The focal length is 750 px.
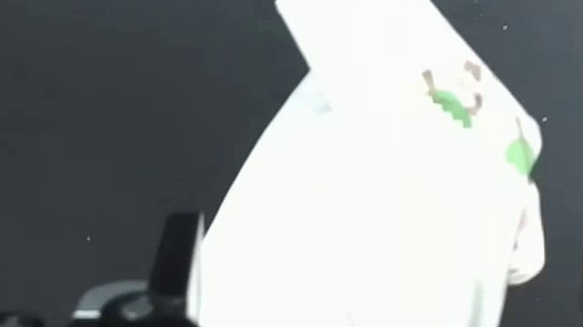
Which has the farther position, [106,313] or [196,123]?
[196,123]

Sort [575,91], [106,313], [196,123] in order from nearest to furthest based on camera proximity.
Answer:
[106,313] < [575,91] < [196,123]

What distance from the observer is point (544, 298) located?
1.442ft

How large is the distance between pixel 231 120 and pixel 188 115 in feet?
0.09

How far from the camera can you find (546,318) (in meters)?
0.44

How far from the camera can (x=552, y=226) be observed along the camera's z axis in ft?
1.43

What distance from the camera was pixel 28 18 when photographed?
18.19 inches

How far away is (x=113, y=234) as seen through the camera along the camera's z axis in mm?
470

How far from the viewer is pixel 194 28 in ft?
1.48

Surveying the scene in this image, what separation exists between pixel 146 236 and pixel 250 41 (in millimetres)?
138

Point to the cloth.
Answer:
(366, 197)

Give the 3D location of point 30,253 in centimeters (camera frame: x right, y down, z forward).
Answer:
(-16.9, 5.9, 47.9)

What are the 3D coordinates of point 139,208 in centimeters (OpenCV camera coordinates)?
(-9.5, 2.9, 46.6)

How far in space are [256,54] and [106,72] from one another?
0.09 metres

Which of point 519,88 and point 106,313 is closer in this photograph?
point 106,313

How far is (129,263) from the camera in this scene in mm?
471

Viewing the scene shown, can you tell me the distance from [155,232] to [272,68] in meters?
0.12

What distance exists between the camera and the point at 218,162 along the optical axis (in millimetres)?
456
